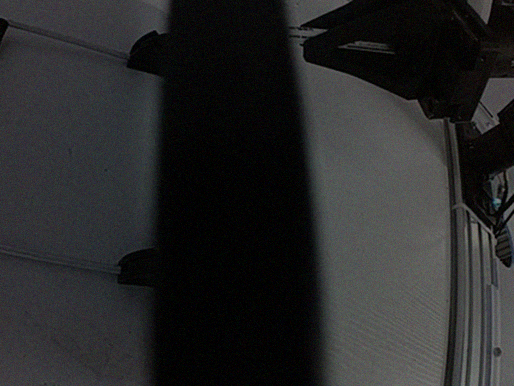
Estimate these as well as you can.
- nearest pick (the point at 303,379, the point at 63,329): the point at 63,329
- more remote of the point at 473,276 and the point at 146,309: the point at 473,276
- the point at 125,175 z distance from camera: 9.5 inches
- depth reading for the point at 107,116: 9.9 inches
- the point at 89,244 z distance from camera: 8.3 inches
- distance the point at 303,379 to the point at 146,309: 4.4 inches
